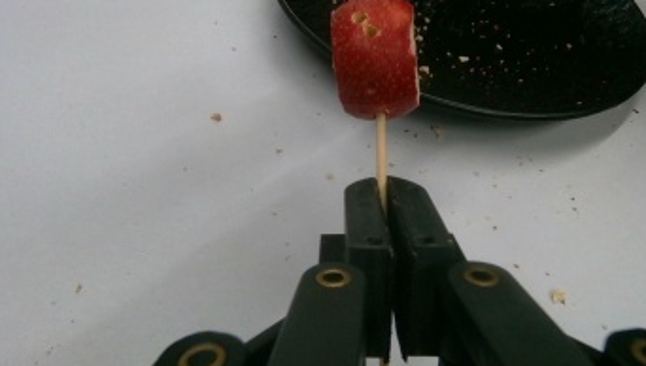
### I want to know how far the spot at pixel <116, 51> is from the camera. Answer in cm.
19.7 cm.

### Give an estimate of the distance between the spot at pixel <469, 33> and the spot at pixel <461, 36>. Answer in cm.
0.7 cm.

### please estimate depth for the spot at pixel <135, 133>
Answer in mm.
170 mm.

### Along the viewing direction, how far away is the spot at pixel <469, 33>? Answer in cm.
22.0 cm.

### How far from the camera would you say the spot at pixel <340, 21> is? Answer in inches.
3.4 in.

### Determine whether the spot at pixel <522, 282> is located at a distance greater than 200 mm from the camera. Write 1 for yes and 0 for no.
0

